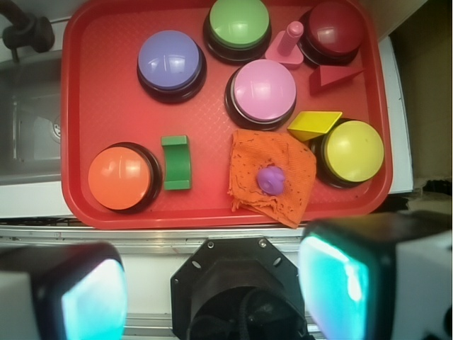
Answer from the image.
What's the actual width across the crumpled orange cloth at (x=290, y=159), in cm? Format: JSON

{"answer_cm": 10.0}

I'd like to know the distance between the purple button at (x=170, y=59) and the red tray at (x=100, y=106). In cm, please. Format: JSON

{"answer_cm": 11.0}

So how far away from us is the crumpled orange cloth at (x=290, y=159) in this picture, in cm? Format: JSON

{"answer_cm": 26.6}

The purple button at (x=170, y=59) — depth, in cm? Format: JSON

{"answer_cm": 26.1}

